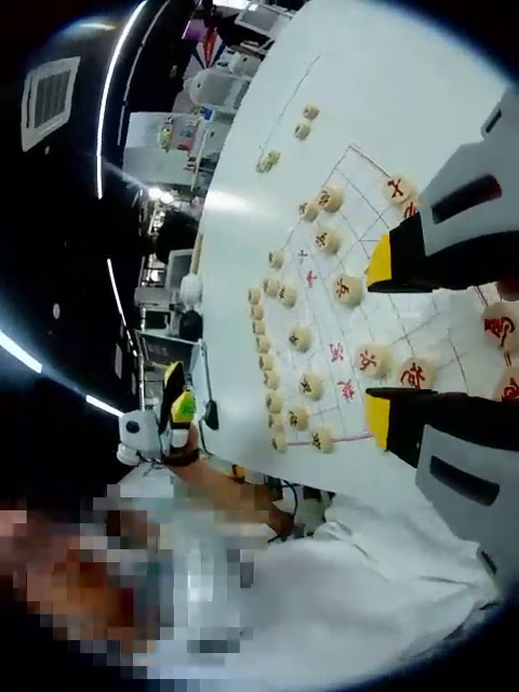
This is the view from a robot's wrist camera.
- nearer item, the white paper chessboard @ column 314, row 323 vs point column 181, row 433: white paper chessboard @ column 314, row 323
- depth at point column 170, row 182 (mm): 3846
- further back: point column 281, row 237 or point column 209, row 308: point column 209, row 308
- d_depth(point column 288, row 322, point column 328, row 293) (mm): 73
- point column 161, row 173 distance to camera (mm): 3551
